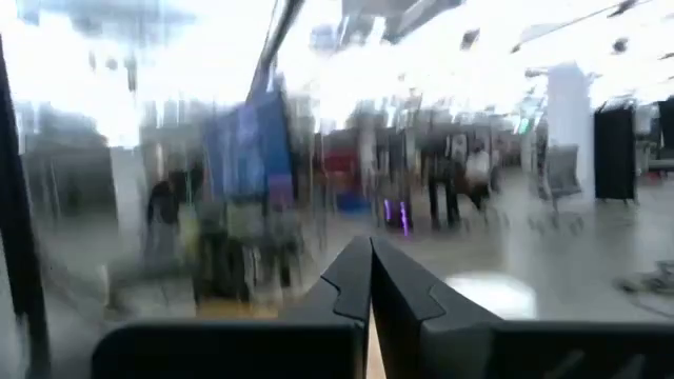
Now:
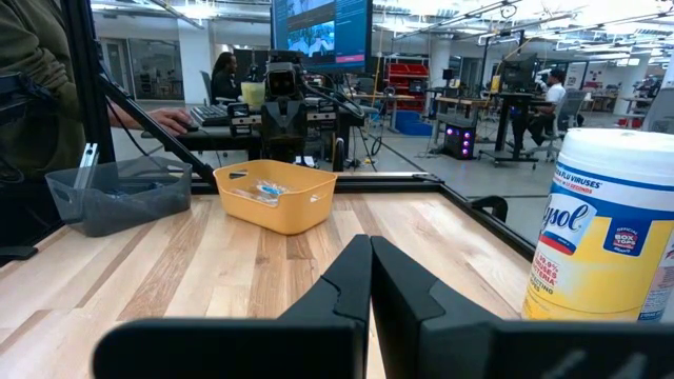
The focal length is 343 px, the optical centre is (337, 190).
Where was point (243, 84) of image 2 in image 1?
[181, 210]
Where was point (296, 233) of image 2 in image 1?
out of view
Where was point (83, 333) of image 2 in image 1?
out of view
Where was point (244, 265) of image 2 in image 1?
out of view
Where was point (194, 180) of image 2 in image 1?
hidden
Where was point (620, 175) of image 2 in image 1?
hidden
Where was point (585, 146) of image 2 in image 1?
hidden
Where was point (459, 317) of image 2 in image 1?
on the gripper
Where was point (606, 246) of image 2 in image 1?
out of view
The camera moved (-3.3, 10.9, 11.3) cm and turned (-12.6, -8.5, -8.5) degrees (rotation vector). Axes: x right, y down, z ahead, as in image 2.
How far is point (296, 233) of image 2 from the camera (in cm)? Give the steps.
Match in image 1: out of view, so can't triangulate
Depth by eye ≈ 57.0 cm
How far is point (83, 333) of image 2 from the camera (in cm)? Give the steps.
Match in image 1: out of view, so can't triangulate
Depth by eye ≈ 33.6 cm
